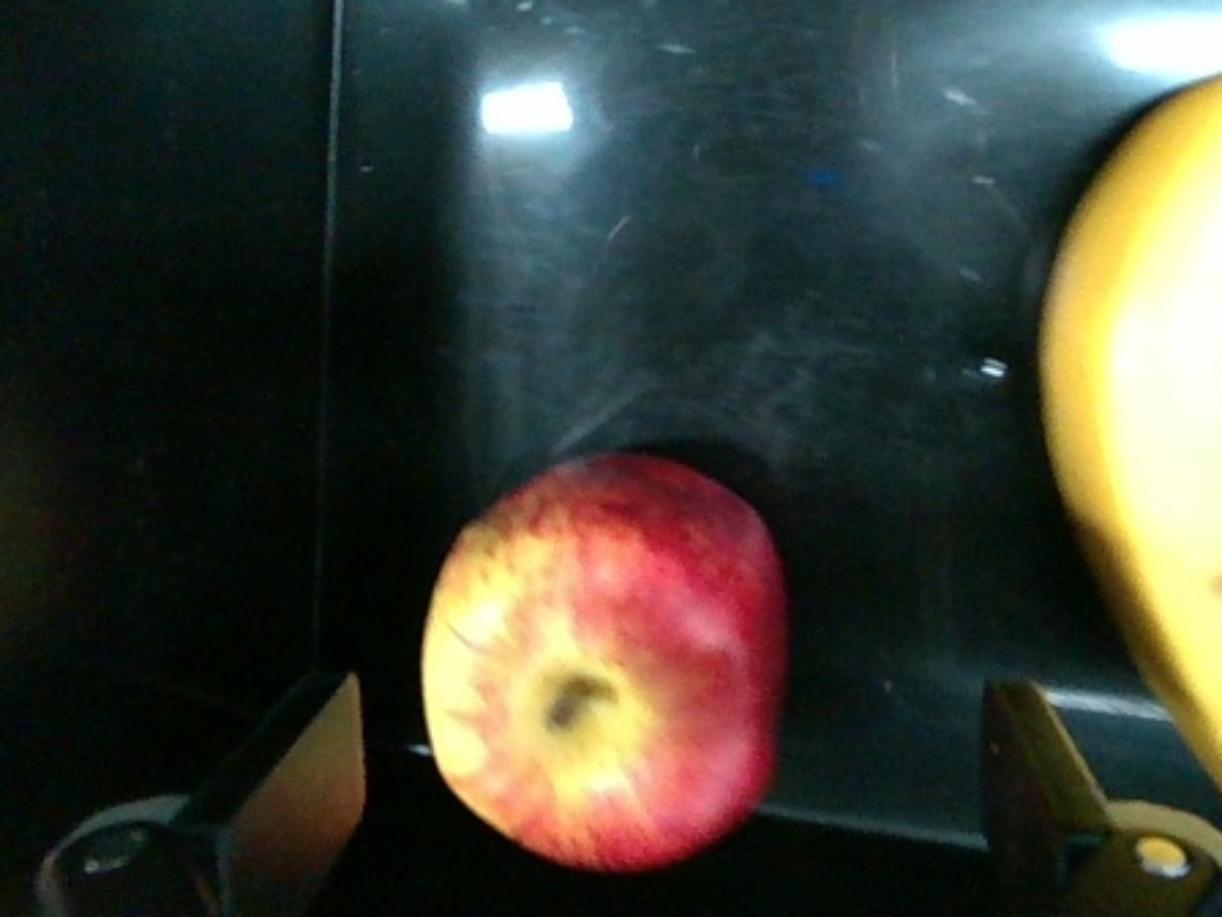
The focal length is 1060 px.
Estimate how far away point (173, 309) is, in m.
0.190
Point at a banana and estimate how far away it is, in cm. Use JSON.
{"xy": [1206, 492], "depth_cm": 18.5}
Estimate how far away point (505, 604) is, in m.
0.175
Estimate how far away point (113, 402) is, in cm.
17.7
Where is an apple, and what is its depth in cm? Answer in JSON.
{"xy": [609, 661], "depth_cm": 17.5}
